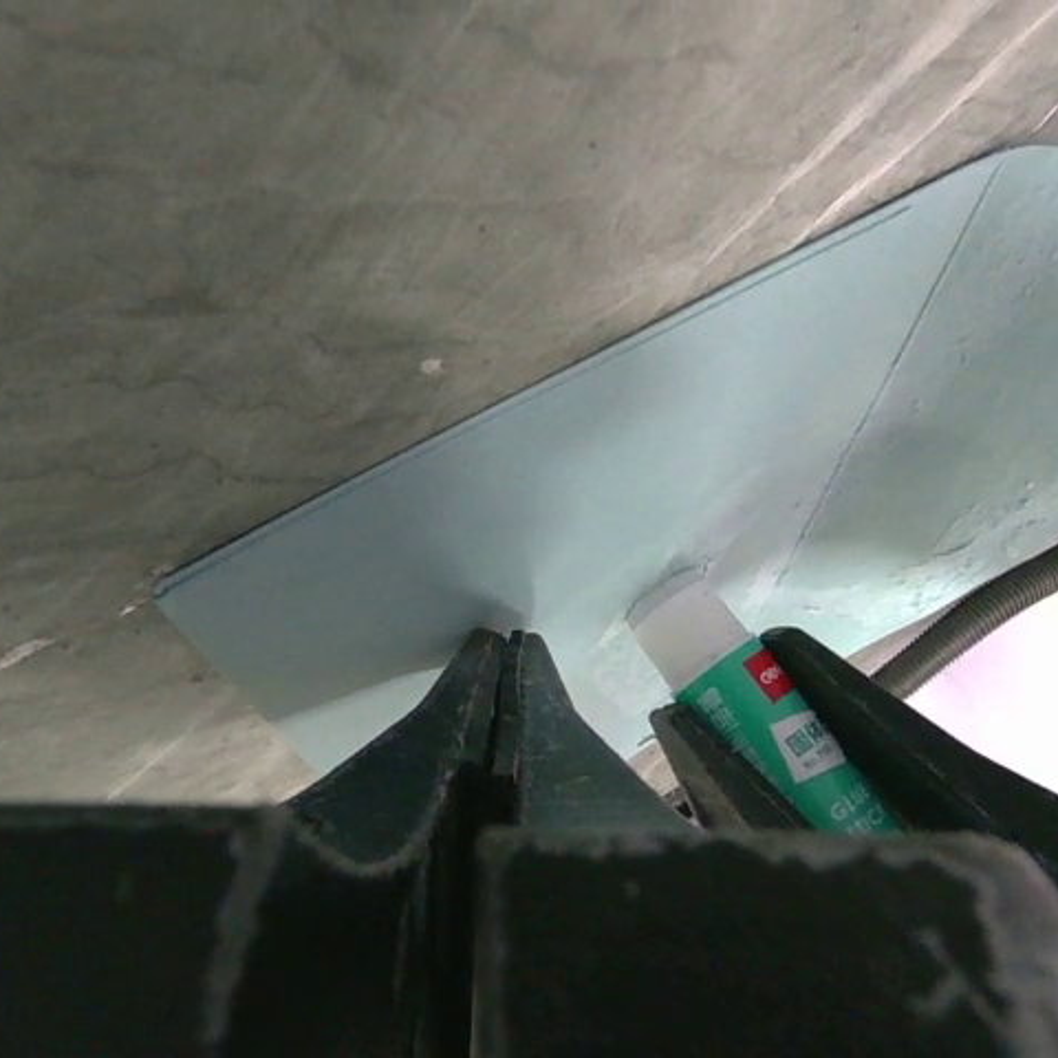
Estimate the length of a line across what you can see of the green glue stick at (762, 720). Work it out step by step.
True size ≈ 1.5 cm
Edges: (734, 747), (795, 690)
Size in pixels = sqrt((795 - 734)^2 + (747 - 690)^2) = 83 px
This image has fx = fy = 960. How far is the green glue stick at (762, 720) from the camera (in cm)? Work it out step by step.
Depth = focal length * true size / size in pixels = 960 * 1.5 / 83 = 17.3 cm
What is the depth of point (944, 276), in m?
0.136
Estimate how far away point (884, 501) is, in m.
0.213
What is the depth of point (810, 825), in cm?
15.7
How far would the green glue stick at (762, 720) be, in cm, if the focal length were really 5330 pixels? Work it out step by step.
Depth = focal length * true size / size in pixels = 5330 * 1.5 / 83 = 96.3 cm
